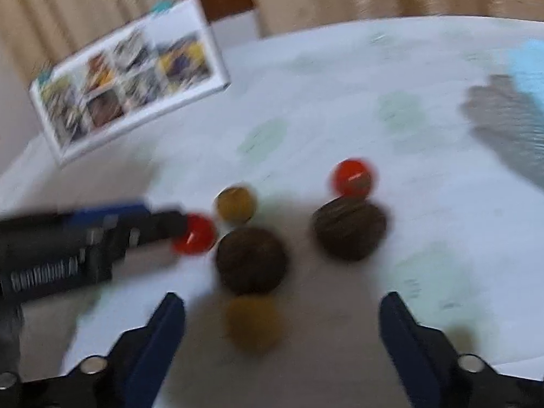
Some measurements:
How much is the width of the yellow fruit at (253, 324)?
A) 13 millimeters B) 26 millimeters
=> B
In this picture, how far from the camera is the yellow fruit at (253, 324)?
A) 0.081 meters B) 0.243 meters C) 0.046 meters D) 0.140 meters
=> D
